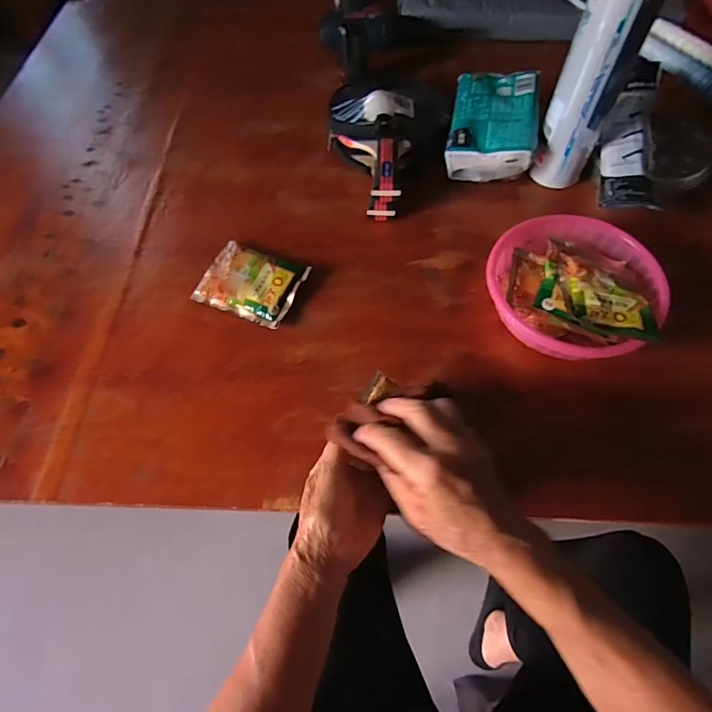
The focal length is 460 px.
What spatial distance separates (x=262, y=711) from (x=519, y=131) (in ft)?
1.973

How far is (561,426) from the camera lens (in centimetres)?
43.1

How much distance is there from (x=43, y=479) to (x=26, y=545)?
69.3cm

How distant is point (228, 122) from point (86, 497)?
1.747 ft

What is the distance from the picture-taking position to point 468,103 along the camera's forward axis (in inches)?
22.44

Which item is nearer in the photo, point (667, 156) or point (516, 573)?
point (516, 573)

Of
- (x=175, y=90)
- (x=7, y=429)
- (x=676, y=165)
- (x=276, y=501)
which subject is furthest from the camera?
(x=175, y=90)

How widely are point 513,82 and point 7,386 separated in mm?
682

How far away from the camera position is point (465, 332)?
1.620 feet

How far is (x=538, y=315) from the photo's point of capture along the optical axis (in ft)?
1.502

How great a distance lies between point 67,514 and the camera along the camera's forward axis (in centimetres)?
98.9

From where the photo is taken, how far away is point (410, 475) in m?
0.320

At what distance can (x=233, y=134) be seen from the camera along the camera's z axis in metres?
0.652

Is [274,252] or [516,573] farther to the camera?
[274,252]

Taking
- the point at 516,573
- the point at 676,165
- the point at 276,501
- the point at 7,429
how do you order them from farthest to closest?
the point at 676,165
the point at 7,429
the point at 276,501
the point at 516,573

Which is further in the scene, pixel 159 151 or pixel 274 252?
pixel 159 151

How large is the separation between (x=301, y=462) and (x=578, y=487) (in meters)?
0.250

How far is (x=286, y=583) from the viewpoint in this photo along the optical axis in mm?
327

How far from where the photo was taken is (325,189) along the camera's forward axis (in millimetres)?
596

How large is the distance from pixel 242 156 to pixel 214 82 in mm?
175

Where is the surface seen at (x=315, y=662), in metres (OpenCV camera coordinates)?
(-0.028, 0.213, 0.320)

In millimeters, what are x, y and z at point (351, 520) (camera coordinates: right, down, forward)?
(-3, 129, 359)

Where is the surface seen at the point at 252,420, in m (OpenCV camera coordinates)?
(-0.102, 0.063, 0.451)
